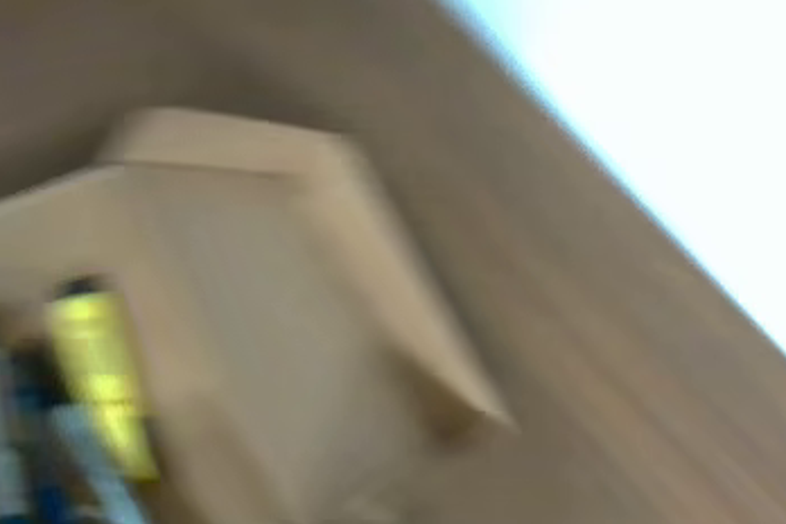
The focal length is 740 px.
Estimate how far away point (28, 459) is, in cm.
37.4
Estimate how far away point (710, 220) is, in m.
0.481
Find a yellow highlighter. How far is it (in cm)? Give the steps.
Pixel: (84, 312)
Opposite edges: (70, 392), (135, 374)
Apparent size = √((135 − 70)² + (392 − 374)²) = 67 px
Physical size ≈ 3.6 cm
Distance from the camera = focal length × physical size ÷ apparent size = 740 × 3.6 ÷ 67 = 39.8 cm
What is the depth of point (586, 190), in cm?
50.6
